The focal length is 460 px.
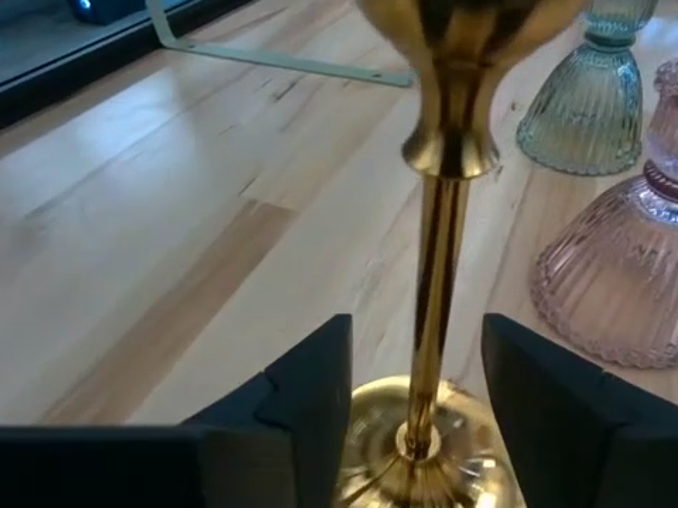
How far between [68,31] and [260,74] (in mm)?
3416

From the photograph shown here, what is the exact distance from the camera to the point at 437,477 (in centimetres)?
12.9

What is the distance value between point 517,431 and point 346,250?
0.463 ft

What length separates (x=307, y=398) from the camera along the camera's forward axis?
6.6 centimetres

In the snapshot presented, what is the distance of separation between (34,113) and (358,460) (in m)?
0.343

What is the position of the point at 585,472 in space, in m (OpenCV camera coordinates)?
(0.034, 0.031, 0.060)

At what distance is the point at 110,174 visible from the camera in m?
0.279

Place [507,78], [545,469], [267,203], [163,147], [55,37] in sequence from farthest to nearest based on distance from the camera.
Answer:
[55,37] → [507,78] → [163,147] → [267,203] → [545,469]

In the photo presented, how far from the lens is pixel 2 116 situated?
33.5cm

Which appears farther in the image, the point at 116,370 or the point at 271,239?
the point at 271,239

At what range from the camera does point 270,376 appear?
2.89 inches

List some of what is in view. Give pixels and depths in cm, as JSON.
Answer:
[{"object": "thin gold stem", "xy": [438, 267], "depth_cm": 7.2}]

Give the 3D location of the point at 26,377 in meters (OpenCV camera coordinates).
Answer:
(-0.118, 0.047, 0.182)

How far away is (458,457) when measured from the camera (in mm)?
133

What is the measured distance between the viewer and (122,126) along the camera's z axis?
0.320 m

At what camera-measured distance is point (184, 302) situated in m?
0.202

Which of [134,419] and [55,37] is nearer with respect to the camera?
[134,419]

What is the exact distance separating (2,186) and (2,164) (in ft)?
0.090
